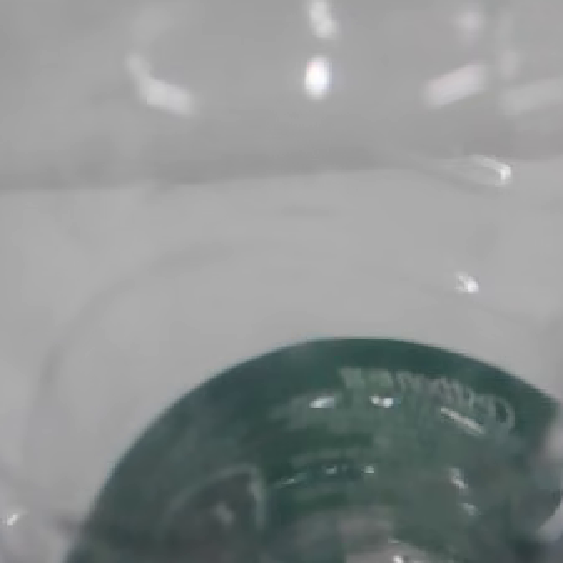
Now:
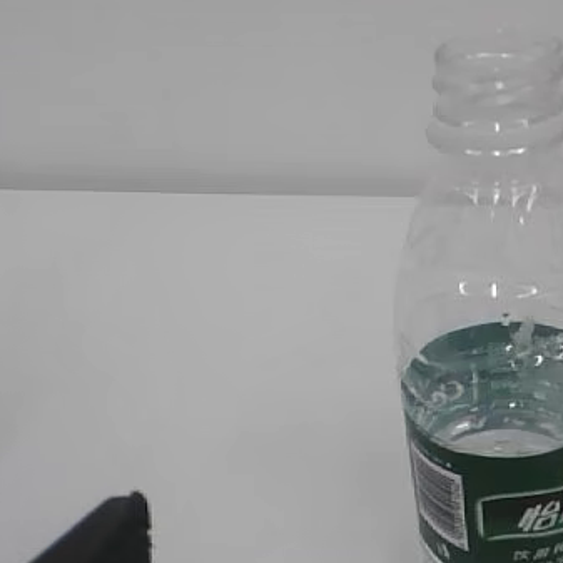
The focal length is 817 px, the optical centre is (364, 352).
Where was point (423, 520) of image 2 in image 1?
out of view
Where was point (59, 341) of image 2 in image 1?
out of view
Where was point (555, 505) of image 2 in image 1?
out of view
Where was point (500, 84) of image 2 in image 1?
out of view
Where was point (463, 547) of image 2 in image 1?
out of view
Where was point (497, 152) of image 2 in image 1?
out of view
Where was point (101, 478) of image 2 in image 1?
out of view
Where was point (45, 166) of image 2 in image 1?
out of view
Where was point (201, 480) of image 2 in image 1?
out of view
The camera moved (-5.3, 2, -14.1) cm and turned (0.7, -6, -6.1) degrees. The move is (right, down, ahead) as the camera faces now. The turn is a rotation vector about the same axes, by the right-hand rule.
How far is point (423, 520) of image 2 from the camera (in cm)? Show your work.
In image 1: out of view, so can't triangulate
Estimated depth ≈ 25.9 cm
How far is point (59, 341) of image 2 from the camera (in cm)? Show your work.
In image 1: out of view, so can't triangulate
Estimated depth ≈ 43.0 cm
